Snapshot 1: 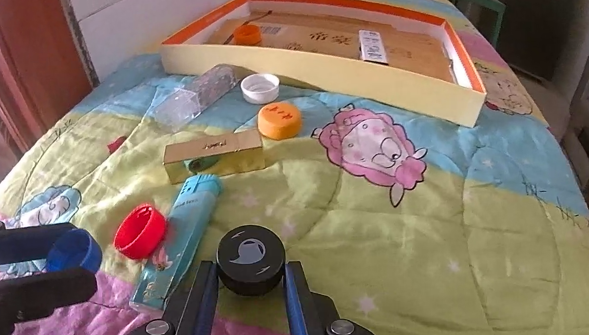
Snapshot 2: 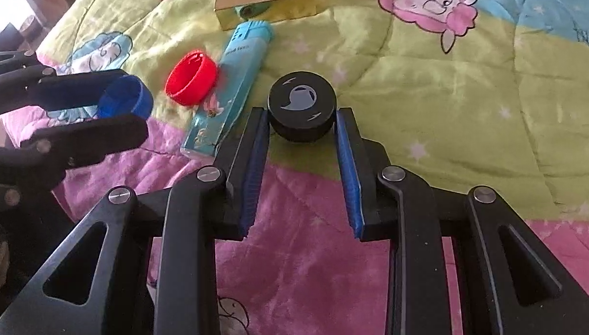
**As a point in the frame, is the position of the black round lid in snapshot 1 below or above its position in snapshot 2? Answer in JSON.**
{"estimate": "below"}

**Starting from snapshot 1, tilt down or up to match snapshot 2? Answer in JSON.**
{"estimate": "down"}

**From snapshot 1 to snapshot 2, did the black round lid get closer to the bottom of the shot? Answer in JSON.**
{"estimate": "no"}

